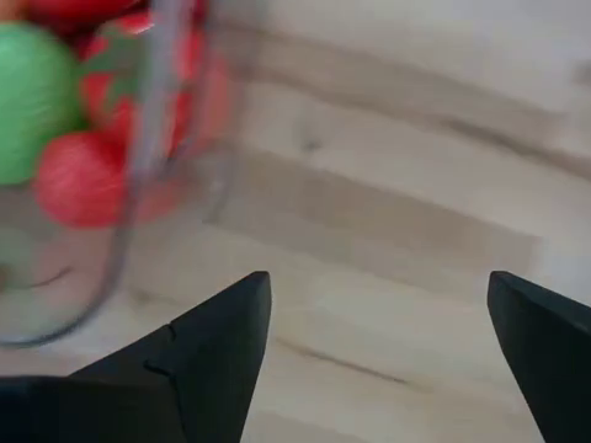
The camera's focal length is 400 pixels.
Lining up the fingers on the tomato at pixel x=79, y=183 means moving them 0.119 meters to the left and 0.014 meters up.
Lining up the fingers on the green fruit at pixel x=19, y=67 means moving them 0.140 meters to the left and 0.057 meters up.
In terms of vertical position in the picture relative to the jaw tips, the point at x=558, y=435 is further down.
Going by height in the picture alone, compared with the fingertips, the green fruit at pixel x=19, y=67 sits higher.
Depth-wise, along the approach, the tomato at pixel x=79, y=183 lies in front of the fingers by 0.057 meters.
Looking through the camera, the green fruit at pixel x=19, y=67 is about 0.155 meters away.
